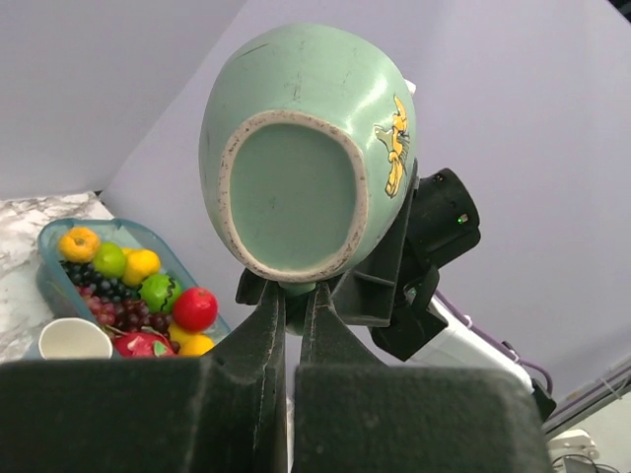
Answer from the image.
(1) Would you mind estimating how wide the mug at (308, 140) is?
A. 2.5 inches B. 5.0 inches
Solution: A
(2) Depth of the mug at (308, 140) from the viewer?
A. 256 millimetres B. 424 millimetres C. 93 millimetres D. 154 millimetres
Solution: C
